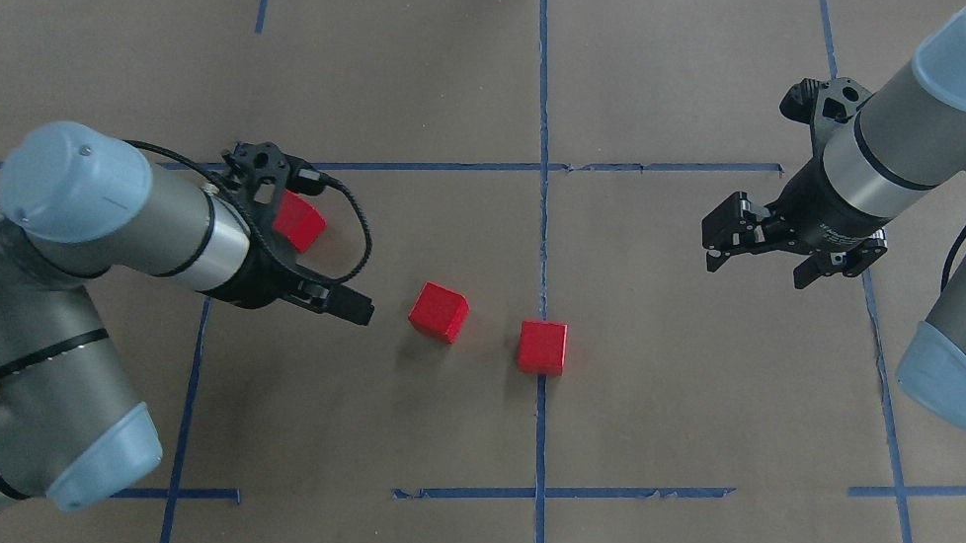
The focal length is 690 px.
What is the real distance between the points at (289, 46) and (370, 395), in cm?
50.2
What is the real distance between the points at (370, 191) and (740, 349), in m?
0.50
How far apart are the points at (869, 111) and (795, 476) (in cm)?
46.0
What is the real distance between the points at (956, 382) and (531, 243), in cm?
52.0
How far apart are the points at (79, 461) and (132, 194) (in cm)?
18.7
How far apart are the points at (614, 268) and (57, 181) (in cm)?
57.5
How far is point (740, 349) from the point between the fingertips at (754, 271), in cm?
18.0
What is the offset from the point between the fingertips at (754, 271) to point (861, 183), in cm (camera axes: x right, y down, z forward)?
2.3, -6.7, -18.6
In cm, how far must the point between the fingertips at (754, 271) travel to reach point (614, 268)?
22.0
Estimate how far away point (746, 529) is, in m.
0.74
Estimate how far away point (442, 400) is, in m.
0.79
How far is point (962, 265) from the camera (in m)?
0.46
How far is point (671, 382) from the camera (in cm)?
79.8
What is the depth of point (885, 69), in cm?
95.4
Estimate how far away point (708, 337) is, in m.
0.82
